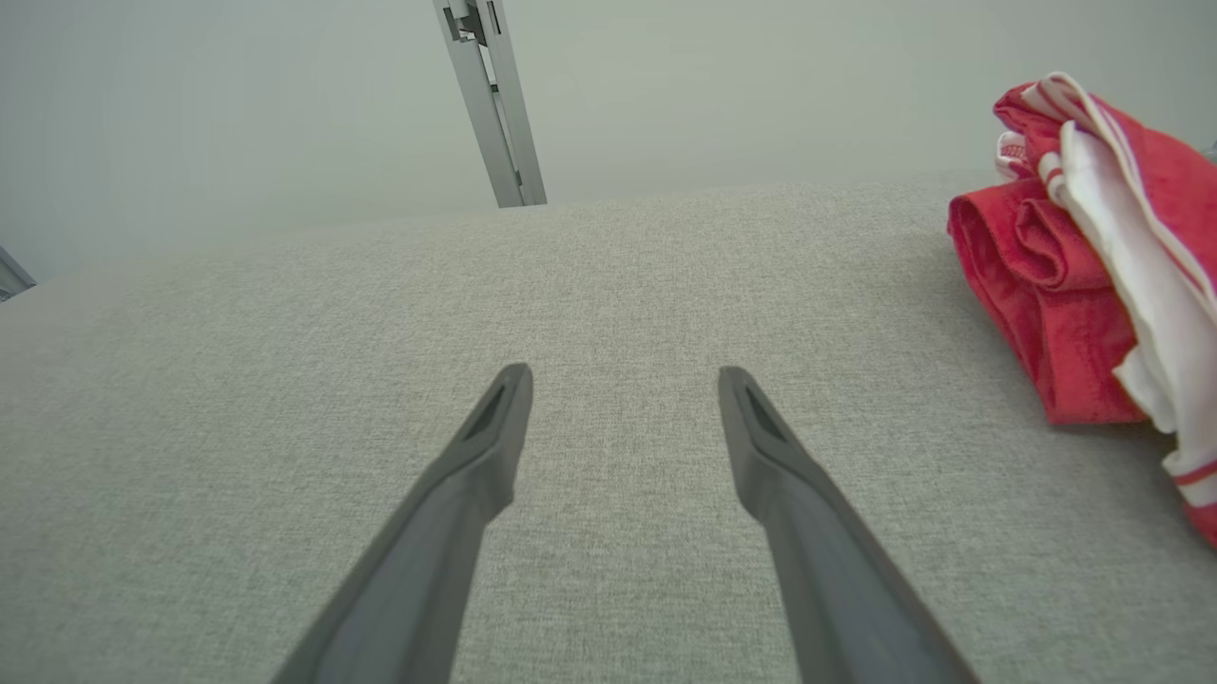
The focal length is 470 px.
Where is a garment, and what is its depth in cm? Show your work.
Location: (1033, 267)
Edges: (986, 189), (1121, 421)
Size in pixels = sqrt((1121 - 986)^2 + (421 - 189)^2) = 268 px
Physical size ≈ 9.9 cm
Depth = focal length * physical size / size in pixels = 470 * 9.9 / 268 = 17.4 cm
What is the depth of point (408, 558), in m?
0.062
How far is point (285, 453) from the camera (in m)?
0.207
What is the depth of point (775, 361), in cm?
21.1
